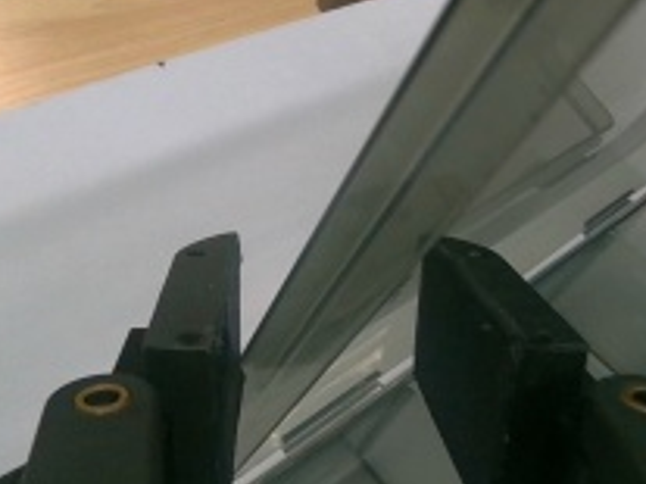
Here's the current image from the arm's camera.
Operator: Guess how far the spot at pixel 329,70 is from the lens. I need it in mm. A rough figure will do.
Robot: 313
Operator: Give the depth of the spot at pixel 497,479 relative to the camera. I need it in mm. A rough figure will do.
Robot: 79
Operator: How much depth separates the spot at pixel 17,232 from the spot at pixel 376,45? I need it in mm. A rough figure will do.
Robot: 126
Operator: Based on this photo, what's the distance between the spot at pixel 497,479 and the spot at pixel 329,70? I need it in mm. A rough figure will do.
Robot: 257
